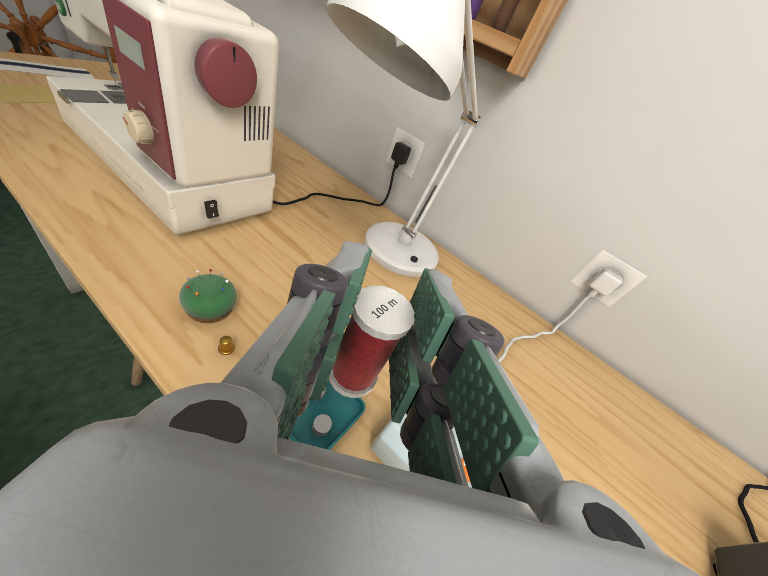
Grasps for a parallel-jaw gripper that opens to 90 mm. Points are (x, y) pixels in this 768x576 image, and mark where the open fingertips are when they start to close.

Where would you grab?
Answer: [[305, 419], [337, 434]]

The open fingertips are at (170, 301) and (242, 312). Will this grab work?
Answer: Yes

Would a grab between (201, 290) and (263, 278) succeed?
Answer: No

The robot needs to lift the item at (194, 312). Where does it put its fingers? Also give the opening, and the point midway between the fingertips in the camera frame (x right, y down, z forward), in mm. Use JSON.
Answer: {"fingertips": [[170, 306], [244, 298]], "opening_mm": 85, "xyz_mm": [-233, 20, 396]}

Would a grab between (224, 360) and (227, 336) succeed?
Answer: Yes

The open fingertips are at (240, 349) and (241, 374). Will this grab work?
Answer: No

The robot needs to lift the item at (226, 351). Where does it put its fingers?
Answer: [[198, 359], [251, 337]]

